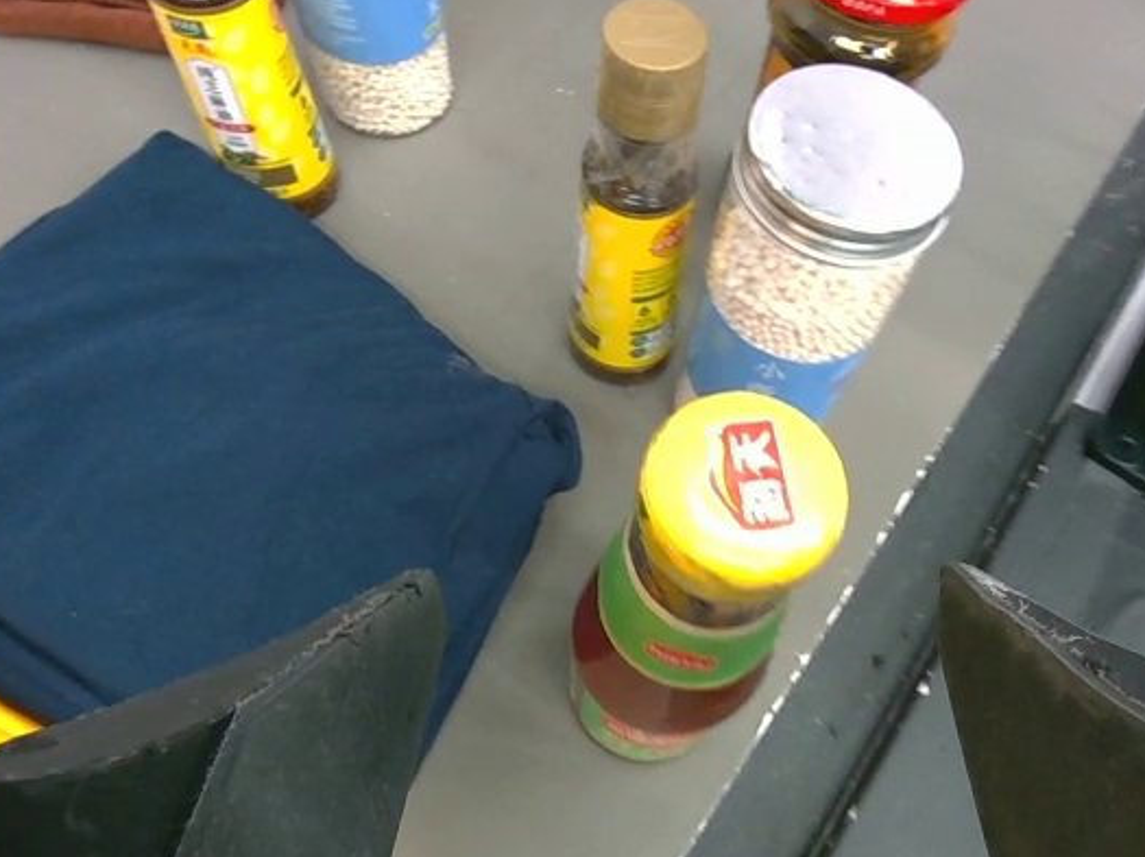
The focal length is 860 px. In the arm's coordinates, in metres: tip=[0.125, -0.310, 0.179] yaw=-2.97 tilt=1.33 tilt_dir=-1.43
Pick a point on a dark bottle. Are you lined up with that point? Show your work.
Dark bottle: at (217, 9)
Spot straight below the gripper: (685, 588)
Gap right in the image ~ -0.148 m
Gap up in the image ~ 0.208 m
Image right, in the arm's axes = (cos(yaw), sin(yaw)) = (cos(-2.97), sin(-2.97)) = (-0.985, -0.171)
Image up, in the arm's axes = (-sin(yaw), cos(yaw)) = (0.171, -0.985)
Move = gap right * image right + gap up * image up = -0.148 * (-0.985, -0.171) + 0.208 * (0.171, -0.985) = (0.181, -0.180) m
New position = tip + move = (0.125, -0.310) + (0.181, -0.180) = (0.306, -0.490) m
Length of the move = sqrt(0.181**2 + (-0.180)**2) = 0.255 m
Lined up (within 0.02 m)? 0.255 >= 0.02, so no
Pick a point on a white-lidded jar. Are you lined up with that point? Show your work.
White-lidded jar: at (840, 192)
Spot straight below the gripper: (685, 588)
Gap right in the image ~ 0.039 m
Gap up in the image ~ 0.108 m
Image right, in the arm's axes = (cos(yaw), sin(yaw)) = (cos(-2.97), sin(-2.97)) = (-0.985, -0.171)
Image up, in the arm's axes = (-sin(yaw), cos(yaw)) = (0.171, -0.985)
Move = gap right * image right + gap up * image up = 0.039 * (-0.985, -0.171) + 0.108 * (0.171, -0.985) = (-0.020, -0.113) m
New position = tip + move = (0.125, -0.310) + (-0.020, -0.113) = (0.105, -0.423) m
Length of the move = sqrt((-0.020)**2 + (-0.113)**2) = 0.115 m
Lined up (within 0.02 m)? 0.115 >= 0.02, so no
